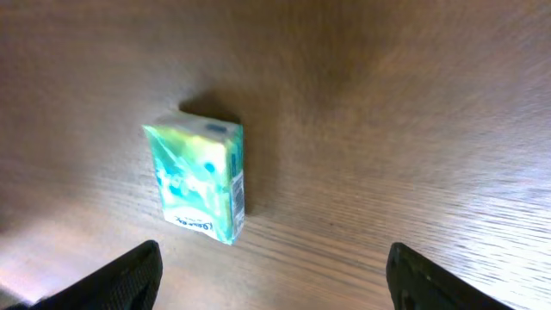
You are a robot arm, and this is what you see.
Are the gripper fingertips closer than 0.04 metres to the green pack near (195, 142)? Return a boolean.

false

